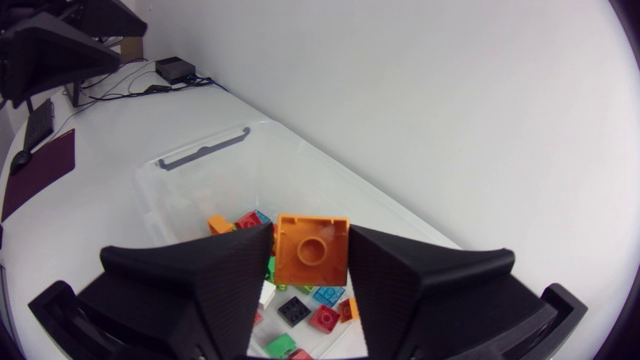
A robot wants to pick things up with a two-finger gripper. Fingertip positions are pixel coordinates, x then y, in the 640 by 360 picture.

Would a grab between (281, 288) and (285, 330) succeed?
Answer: No

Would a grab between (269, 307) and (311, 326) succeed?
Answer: No

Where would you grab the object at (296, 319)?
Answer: [[291, 286], [294, 341]]

